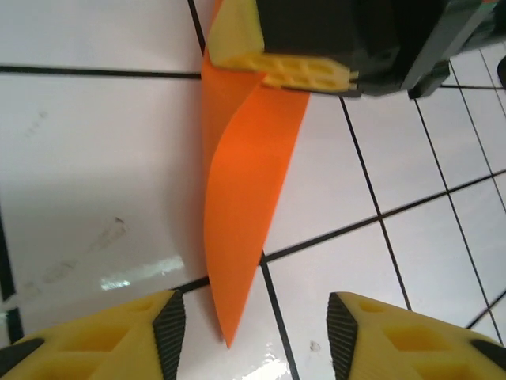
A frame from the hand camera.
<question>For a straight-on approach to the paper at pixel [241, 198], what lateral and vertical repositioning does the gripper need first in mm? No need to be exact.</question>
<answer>left: 7 millimetres, up: 2 millimetres</answer>
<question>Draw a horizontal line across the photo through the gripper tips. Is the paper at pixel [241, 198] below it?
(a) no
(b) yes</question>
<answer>a</answer>
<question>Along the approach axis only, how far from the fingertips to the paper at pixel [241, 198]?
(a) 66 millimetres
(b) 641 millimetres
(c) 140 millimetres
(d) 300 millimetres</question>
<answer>a</answer>
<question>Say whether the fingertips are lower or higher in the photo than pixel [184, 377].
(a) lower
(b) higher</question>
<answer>b</answer>
